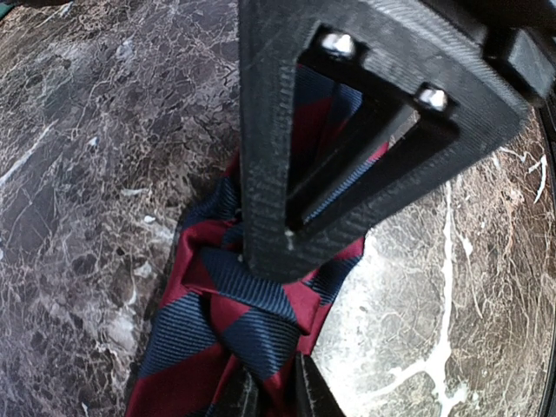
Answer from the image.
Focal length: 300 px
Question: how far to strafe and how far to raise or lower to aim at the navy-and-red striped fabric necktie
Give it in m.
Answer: 0.016 m left, 0.024 m up.

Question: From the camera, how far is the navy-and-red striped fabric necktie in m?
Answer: About 0.082 m.

